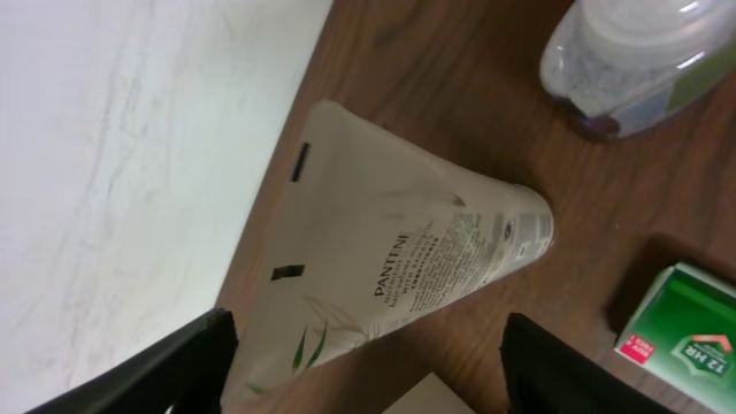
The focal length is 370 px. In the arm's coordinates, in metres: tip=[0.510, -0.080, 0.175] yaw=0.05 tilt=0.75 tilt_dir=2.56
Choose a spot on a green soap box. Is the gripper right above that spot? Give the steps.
Green soap box: at (689, 337)
Spot straight below the gripper: (530, 261)
Gap right in the picture: about 0.074 m
Gap up in the picture: about -0.028 m
Picture right, in the arm's axes = (cos(yaw), sin(yaw)) = (cos(0.05), sin(0.05)) = (0.999, 0.050)
Picture up, in the arm's axes = (-sin(yaw), cos(yaw)) = (-0.050, 0.999)
Move = gap right * picture right + gap up * picture up = 0.074 * (0.999, 0.050) + (-0.028) * (-0.050, 0.999) = (0.075, -0.024) m
Target = tip + move = (0.510, -0.080) + (0.075, -0.024) = (0.585, -0.104) m
Distance to move = sqrt(0.075^2 + (-0.024)^2) = 0.079 m
Lined up (within 0.02 m)? 0.079 >= 0.02, so no
